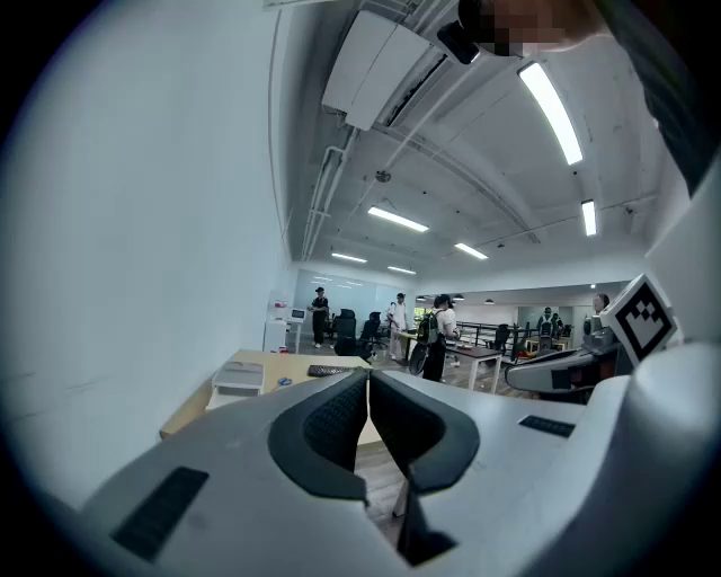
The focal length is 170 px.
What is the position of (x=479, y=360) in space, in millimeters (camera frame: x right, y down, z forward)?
(1407, 885, 1759)

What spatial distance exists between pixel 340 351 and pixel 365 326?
808mm

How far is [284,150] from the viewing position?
4.027ft

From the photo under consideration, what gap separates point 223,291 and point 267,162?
89.4 centimetres

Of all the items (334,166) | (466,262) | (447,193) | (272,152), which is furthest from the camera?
(466,262)

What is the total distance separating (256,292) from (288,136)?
150.9cm

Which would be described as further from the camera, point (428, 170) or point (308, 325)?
point (308, 325)

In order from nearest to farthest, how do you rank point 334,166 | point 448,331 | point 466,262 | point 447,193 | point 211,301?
point 211,301 → point 334,166 → point 448,331 → point 447,193 → point 466,262

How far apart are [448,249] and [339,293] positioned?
392.1 cm

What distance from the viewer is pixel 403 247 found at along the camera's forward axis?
18.922 ft

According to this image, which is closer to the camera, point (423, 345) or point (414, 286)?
point (423, 345)

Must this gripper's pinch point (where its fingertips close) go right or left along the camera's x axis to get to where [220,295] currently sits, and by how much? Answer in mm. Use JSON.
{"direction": "left", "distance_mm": 742}

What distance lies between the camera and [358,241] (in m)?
5.572

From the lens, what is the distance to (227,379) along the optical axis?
0.512 m

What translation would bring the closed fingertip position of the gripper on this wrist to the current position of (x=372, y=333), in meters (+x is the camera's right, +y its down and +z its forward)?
(0.154, 0.836, 3.161)

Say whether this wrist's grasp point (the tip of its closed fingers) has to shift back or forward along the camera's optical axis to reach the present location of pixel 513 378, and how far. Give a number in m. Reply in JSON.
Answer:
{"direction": "forward", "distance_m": 0.034}

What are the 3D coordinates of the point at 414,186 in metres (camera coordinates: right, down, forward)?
(0.947, -1.926, 2.890)

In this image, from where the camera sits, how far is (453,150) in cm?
175.0

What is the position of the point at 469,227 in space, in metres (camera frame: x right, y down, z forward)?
(2.699, -1.563, 3.841)

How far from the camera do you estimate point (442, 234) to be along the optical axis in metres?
4.602

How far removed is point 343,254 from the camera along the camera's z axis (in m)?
5.317

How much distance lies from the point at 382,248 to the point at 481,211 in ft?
10.521

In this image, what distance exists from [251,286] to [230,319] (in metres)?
0.479

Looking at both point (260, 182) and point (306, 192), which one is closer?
point (260, 182)

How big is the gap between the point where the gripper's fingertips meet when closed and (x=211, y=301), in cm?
87.5

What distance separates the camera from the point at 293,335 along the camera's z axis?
16.622ft

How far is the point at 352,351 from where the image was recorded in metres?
2.818
